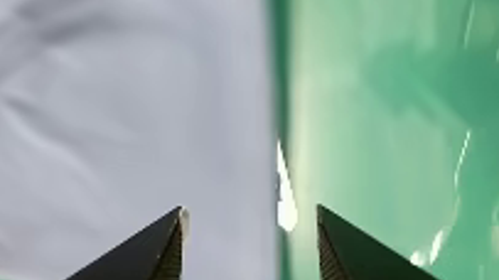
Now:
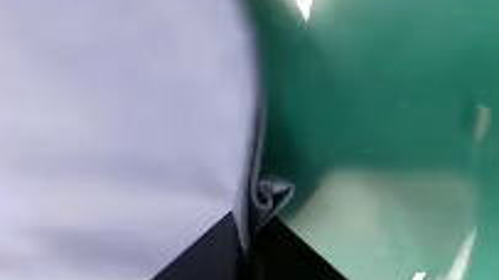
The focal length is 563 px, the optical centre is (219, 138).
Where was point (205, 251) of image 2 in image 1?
on the gripper
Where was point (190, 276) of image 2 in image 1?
on the gripper
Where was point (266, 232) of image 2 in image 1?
on the gripper
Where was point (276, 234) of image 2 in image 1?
on the gripper
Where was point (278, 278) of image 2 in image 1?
on the gripper
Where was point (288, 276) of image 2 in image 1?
on the gripper
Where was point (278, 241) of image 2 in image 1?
on the gripper
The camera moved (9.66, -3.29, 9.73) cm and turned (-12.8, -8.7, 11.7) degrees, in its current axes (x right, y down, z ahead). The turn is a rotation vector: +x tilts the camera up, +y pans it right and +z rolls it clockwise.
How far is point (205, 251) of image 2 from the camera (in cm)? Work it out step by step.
In image 1: it moves with the camera, so can't triangulate
Depth ~ 13.2 cm
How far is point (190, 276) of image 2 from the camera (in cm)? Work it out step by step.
In image 1: it moves with the camera, so can't triangulate
Depth ~ 11.8 cm
